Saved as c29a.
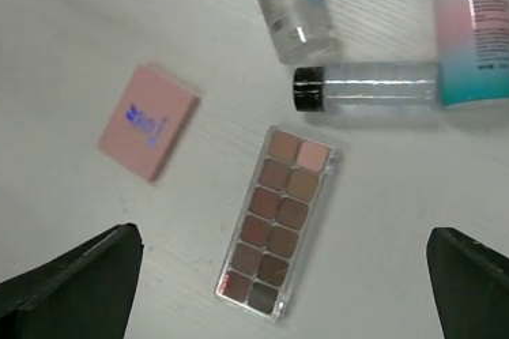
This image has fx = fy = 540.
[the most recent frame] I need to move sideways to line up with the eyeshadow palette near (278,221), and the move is 0.3 cm to the left.
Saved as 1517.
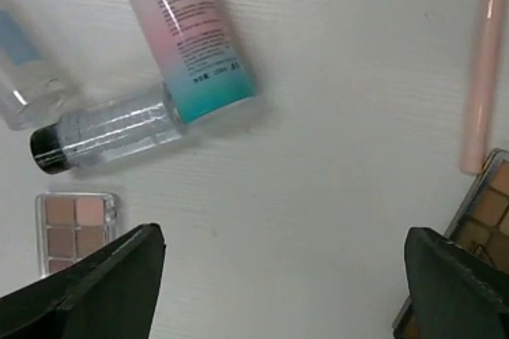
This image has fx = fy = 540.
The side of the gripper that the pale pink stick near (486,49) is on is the right.
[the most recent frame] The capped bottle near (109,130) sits 18.9 cm from the gripper's fingertips.
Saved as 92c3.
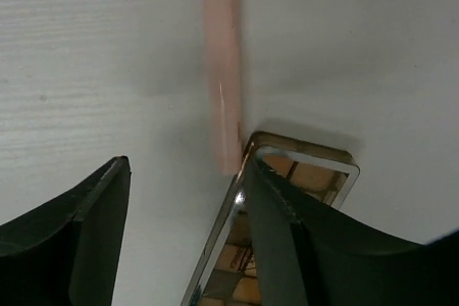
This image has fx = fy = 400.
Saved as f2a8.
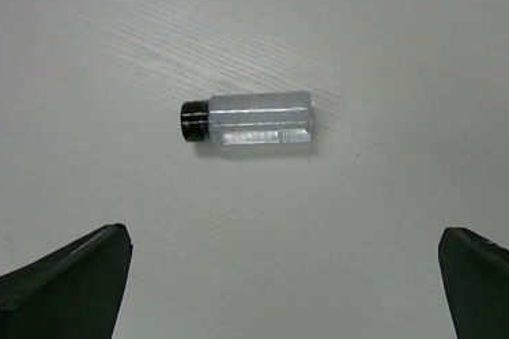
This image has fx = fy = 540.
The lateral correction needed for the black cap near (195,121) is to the left.
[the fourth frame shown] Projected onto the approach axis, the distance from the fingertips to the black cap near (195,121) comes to 18.0 cm.
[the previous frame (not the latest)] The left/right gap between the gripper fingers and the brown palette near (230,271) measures 2.4 cm to the right.
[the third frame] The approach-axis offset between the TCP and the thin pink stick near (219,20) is 4.5 cm.
